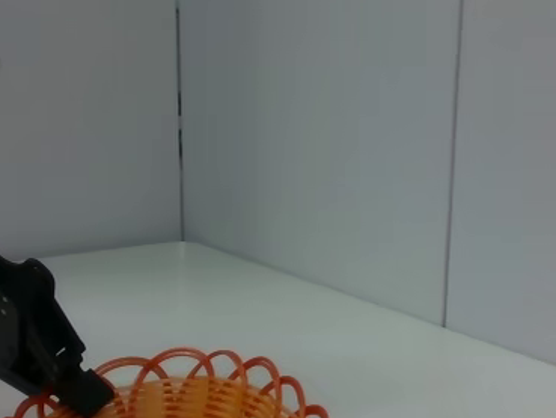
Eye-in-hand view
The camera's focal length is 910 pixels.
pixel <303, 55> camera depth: 847 millimetres
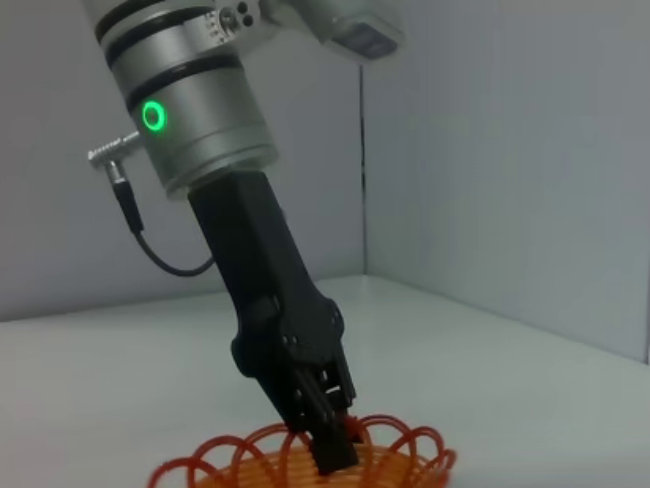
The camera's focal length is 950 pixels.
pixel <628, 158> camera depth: 692 millimetres
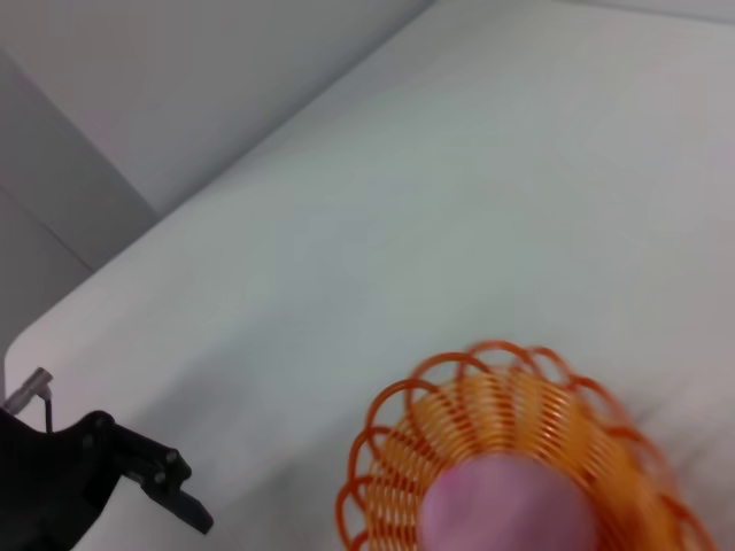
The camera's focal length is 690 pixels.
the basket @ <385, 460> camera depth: 319 millimetres
